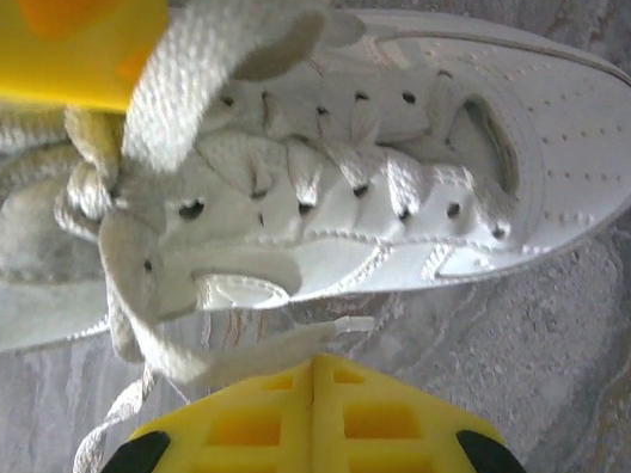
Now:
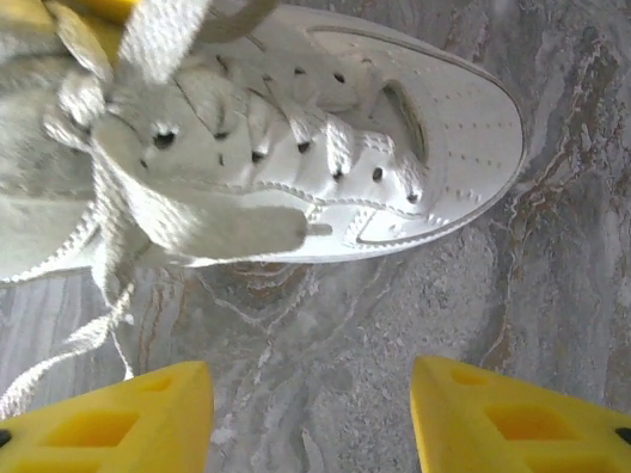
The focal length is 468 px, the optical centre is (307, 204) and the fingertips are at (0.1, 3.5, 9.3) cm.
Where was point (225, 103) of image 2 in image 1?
[255, 165]
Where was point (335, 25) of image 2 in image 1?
[410, 29]
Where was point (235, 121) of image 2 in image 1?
[272, 179]
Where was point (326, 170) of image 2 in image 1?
[390, 211]
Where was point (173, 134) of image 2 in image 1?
[201, 203]
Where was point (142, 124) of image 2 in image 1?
[154, 214]
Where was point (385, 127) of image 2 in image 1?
[463, 153]
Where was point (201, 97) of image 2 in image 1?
[227, 163]
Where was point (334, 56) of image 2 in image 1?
[404, 71]
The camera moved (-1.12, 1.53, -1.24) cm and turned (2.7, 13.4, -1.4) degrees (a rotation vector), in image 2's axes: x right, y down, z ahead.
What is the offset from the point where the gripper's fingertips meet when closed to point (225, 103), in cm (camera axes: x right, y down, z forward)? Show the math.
Match in image 1: (255, 165)
Lens distortion: small
With the camera's turn undone = (255, 165) rotated by (-2.7, -13.4, 1.4) degrees = (140, 183)
Shift in x = 140 - 225 = -85 px
Pixels from centre = 140 - 307 = -167 px
Depth = (focal length * move right - pixels from centre * move ahead) / shift = (468 * (-1.12) - (-167) * (-1.24)) / (-85) = (-524.16 - 207.08) / (-85) = -731.24 / (-85) = 8.6 cm
Right of the camera = (x - centre x) * depth / focal length = (225 - 307) * 8.6 / 468 = -1.5 cm
Down from the camera = (y - centre y) * depth / focal length = (103 - 204) * 8.6 / 468 = -1.9 cm
Offset = (right, down, depth) - fingertips = (-1.5, -1.9, 8.6) - (0.1, 3.5, 9.3) = (-1.6, -5.4, -0.7) cm
Between the fingers? no
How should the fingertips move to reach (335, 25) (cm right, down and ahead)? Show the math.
Match in image 1: (410, 29)
Lens distortion: small
With the camera's turn undone = (410, 29) rotated by (-2.7, -13.4, 1.4) degrees = (302, 59)
Shift in y = 59 - 25 = 34 px
Pixels from centre = 59 - 204 = -145 px
Depth = (focal length * move down - pixels from centre * move ahead) / shift = (468 * 1.53 - (-145) * (-1.24)) / 34 = (716.04 - 179.8) / 34 = 536.24 / 34 = 15.8 cm
Right of the camera = (x - centre x) * depth / focal length = (335 - 307) * 15.8 / 468 = 0.9 cm
Down from the camera = (y - centre y) * depth / focal length = (25 - 204) * 15.8 / 468 = -6.0 cm
Offset = (right, down, depth) - fingertips = (0.9, -6.0, 15.8) - (0.1, 3.5, 9.3) = (0.8, -9.5, 6.5) cm
Between the fingers? no
